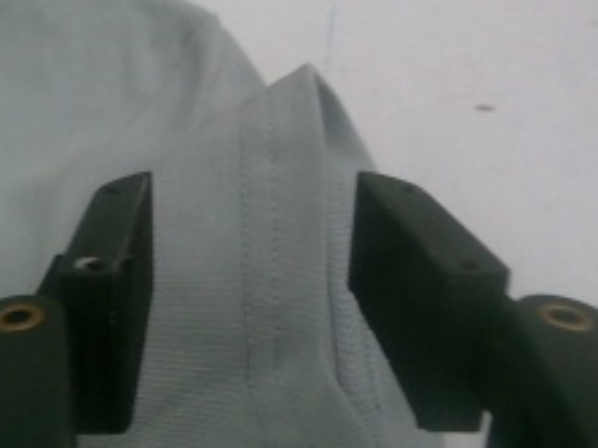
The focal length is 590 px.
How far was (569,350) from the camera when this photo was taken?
0.222 ft

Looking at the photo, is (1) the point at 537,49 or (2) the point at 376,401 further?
(1) the point at 537,49

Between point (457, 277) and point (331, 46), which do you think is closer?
point (457, 277)

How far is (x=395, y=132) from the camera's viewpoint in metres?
0.185

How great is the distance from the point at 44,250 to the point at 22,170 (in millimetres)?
37

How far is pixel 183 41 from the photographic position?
0.193 m

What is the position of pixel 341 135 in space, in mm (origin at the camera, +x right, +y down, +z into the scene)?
(12, -25, 170)

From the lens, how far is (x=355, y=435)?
95 mm

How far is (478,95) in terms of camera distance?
196 mm

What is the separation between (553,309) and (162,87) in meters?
0.143

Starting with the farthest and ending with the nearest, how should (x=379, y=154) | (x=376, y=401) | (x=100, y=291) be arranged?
1. (x=379, y=154)
2. (x=376, y=401)
3. (x=100, y=291)

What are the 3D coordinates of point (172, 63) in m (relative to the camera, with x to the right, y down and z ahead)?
(-0.042, -0.054, 0.189)

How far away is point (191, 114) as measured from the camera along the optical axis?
0.571 ft

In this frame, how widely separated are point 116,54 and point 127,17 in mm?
18

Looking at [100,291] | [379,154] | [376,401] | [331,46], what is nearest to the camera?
[100,291]

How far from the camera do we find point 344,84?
0.198 meters

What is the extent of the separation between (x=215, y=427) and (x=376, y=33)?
0.163 metres

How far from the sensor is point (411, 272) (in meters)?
0.085

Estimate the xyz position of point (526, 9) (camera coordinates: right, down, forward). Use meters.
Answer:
(0.083, -0.080, 0.227)

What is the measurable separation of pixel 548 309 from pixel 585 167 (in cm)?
11.8

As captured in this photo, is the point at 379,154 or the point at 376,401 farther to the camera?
the point at 379,154

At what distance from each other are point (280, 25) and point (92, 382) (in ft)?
0.577

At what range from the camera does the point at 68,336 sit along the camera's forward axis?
64 mm
